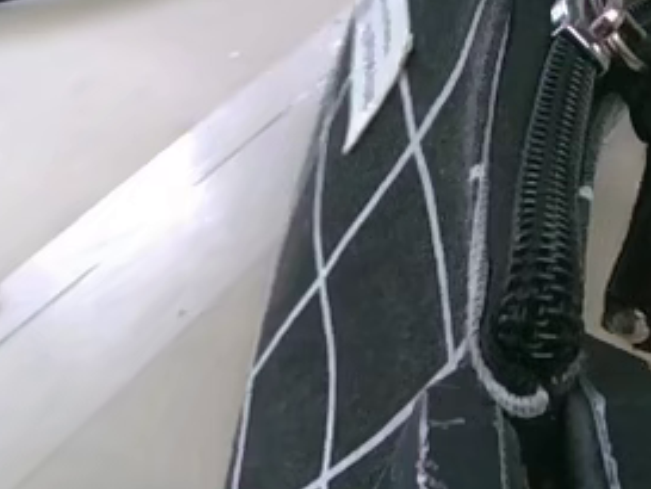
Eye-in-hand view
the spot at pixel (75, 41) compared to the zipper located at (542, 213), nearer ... zipper located at (542, 213)
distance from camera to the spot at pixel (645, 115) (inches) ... 4
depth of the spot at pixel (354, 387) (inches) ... 5
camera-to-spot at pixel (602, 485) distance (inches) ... 3
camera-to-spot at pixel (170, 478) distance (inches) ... 8
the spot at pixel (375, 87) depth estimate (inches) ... 7
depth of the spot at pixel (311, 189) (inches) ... 9
